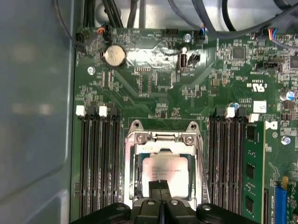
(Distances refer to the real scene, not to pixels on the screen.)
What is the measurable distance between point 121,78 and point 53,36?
6.7 cm

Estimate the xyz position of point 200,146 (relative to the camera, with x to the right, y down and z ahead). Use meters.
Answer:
(0.050, 0.032, 0.179)

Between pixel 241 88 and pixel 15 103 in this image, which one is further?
pixel 241 88

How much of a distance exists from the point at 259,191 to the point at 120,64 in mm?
165

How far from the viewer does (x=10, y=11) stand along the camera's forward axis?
100 millimetres

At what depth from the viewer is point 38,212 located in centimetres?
13.2

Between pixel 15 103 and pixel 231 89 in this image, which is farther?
pixel 231 89

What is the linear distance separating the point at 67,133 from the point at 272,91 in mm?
205

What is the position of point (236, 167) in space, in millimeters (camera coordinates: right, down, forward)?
(85, 51, 177)

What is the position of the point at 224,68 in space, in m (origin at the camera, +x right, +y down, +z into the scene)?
(0.076, -0.045, 0.183)

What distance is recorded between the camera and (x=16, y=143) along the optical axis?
10.7 centimetres

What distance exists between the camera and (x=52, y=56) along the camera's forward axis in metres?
0.146

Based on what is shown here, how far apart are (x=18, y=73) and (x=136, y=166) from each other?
0.121 meters

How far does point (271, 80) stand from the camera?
0.600ft

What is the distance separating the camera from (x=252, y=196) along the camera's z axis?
0.525 ft

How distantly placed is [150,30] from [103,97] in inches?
3.19

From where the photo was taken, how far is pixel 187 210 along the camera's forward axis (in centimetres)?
10.0

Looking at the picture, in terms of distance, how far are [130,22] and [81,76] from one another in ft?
0.254

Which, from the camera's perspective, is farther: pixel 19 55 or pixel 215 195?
pixel 215 195

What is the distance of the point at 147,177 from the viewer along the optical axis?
17.3 cm

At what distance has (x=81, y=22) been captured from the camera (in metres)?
0.195
